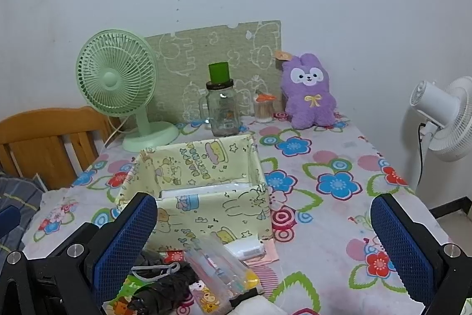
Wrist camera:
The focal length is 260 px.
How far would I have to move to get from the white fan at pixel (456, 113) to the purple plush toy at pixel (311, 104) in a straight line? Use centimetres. 47.0
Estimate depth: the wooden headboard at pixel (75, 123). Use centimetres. 71.6
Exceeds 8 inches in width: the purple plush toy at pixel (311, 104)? no
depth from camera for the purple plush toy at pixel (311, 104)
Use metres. 0.645
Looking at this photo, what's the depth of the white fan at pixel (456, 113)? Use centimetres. 62.2
